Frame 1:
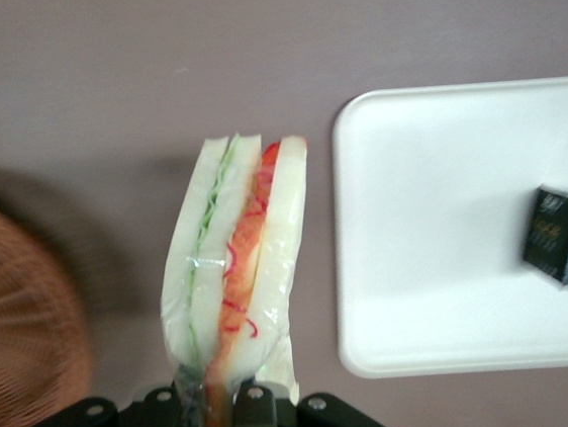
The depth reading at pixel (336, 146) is 33.9 centimeters.
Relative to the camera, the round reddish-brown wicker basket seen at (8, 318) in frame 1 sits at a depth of 35.6 centimeters.
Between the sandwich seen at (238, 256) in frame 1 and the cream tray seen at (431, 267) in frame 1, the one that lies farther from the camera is the cream tray.
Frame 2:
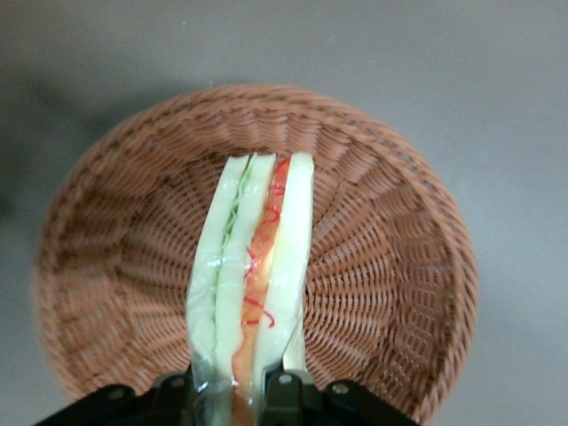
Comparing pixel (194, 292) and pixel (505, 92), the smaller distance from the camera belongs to pixel (194, 292).
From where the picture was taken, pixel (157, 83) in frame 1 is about 32.5 centimeters away.
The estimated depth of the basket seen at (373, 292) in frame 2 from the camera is 26.7 centimeters.
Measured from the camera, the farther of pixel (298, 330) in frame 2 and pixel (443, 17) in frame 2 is pixel (443, 17) in frame 2.
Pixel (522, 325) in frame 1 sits 38.6 centimeters from the camera.
